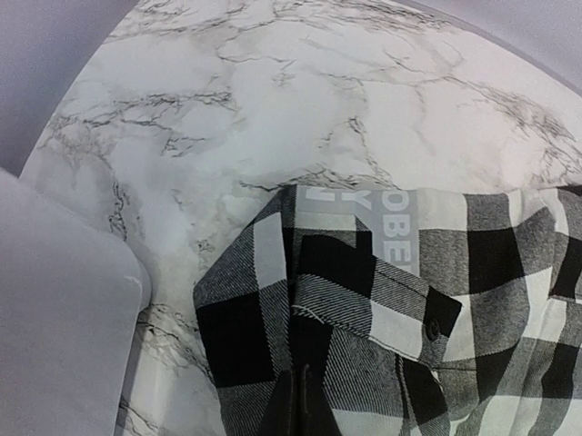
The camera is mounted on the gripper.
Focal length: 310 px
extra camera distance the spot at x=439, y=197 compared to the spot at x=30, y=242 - 10 centimeters
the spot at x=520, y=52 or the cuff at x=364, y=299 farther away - the spot at x=520, y=52
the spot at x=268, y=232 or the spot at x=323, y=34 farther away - the spot at x=323, y=34
